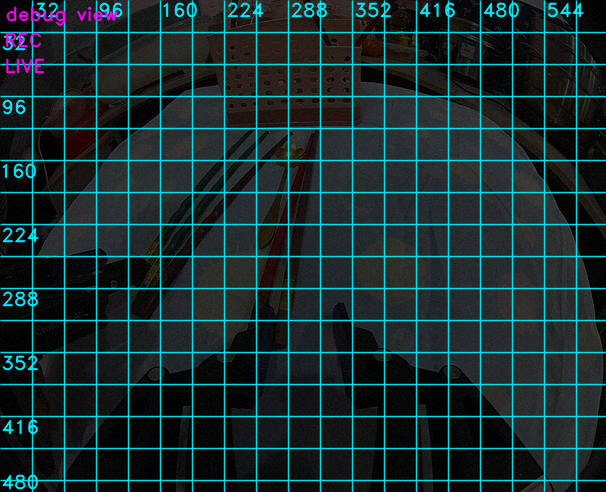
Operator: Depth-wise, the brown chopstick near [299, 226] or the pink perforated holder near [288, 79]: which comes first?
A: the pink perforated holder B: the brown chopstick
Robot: B: the brown chopstick
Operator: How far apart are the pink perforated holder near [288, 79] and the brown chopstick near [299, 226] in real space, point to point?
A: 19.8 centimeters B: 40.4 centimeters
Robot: A: 19.8 centimeters
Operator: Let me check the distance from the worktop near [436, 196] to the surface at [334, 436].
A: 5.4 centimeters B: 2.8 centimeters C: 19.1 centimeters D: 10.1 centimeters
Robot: C: 19.1 centimeters
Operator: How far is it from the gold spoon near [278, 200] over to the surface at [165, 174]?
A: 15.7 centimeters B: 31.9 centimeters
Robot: A: 15.7 centimeters
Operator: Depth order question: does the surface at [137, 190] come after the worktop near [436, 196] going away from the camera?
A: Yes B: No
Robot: A: Yes
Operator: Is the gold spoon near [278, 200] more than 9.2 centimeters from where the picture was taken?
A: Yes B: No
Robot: A: Yes
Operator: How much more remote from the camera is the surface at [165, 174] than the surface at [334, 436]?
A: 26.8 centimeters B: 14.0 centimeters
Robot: B: 14.0 centimeters
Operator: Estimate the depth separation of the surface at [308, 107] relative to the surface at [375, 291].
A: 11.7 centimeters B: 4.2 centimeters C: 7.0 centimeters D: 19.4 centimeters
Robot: A: 11.7 centimeters
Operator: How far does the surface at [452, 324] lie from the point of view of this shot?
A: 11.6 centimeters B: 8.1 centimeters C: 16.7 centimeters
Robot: A: 11.6 centimeters
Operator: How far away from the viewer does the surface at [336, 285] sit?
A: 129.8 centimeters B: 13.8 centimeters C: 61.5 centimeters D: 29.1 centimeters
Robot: B: 13.8 centimeters
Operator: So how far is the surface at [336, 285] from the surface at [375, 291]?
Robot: 2.3 centimeters
